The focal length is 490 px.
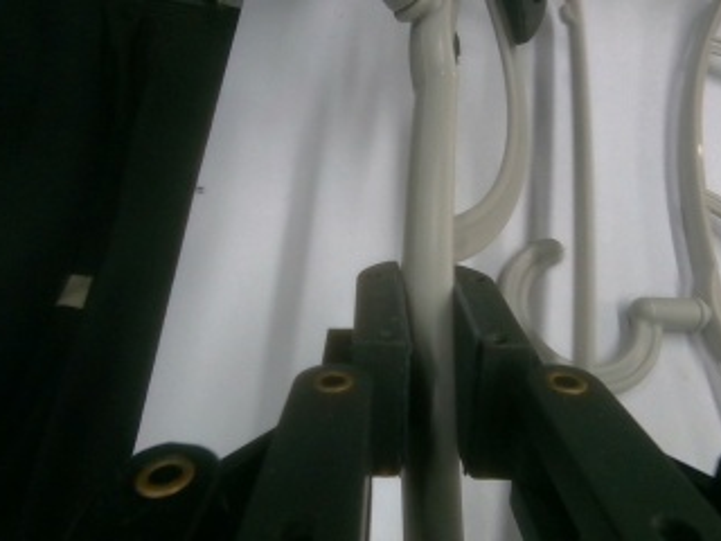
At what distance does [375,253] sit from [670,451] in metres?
0.13

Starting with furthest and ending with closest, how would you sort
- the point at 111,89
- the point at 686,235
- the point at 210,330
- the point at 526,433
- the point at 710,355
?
1. the point at 111,89
2. the point at 686,235
3. the point at 710,355
4. the point at 210,330
5. the point at 526,433

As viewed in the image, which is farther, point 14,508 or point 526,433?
point 14,508

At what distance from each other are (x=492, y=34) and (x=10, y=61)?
230 millimetres

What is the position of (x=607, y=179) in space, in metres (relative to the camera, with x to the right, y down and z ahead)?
(0.114, -0.042, 0.221)

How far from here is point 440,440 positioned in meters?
0.08

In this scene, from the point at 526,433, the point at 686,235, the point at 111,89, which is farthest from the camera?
the point at 111,89

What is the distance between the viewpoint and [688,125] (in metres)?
0.24

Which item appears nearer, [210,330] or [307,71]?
[210,330]

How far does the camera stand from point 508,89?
230 mm

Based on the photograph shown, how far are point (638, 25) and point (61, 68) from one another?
307mm

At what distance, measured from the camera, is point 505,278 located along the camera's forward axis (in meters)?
0.19

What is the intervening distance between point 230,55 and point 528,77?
0.467 ft

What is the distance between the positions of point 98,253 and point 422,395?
179 millimetres

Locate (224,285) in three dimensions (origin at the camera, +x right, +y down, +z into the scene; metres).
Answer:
(-0.048, 0.005, 0.176)

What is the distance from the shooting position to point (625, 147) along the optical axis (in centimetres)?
23.1

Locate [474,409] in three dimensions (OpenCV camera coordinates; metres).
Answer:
(0.018, 0.022, 0.077)

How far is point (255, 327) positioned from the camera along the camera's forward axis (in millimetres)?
172

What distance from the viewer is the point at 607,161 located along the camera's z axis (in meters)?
0.23

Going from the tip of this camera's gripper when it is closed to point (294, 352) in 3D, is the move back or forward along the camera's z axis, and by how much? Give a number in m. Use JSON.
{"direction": "forward", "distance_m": 0.058}

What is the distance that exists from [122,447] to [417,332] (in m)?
0.12

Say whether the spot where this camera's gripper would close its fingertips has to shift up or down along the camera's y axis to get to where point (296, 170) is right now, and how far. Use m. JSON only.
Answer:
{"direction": "up", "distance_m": 0.047}

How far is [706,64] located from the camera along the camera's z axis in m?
0.25

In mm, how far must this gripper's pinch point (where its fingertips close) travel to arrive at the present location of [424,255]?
13

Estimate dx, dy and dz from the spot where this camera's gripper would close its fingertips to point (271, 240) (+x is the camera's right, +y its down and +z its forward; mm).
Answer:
(-46, -18, 74)

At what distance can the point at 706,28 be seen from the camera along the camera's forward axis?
27.0 centimetres

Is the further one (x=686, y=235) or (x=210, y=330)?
(x=686, y=235)
